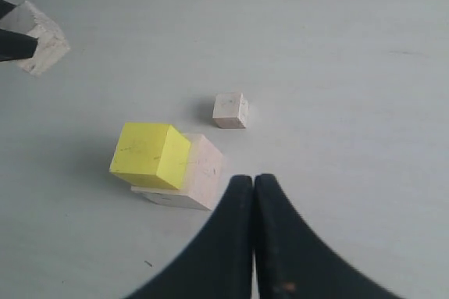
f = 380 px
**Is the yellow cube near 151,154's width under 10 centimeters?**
Yes.

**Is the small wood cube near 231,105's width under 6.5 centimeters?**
Yes.

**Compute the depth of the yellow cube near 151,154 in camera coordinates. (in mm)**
420 millimeters.

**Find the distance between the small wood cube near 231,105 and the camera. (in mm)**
541 millimeters.

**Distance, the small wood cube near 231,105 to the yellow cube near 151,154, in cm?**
15.4 centimeters.

